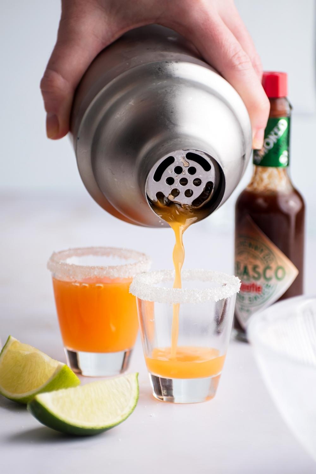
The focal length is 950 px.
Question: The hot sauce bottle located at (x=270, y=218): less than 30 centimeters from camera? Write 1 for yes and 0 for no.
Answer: 0

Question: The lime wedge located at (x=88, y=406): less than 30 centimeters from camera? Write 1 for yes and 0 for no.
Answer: 0

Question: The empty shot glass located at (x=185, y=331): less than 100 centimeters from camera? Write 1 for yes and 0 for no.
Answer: 1

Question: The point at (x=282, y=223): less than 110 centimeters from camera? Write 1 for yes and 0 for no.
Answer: 1

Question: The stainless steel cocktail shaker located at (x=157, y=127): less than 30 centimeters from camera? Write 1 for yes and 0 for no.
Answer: 0

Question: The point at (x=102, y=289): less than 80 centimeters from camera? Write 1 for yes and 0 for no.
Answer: 1

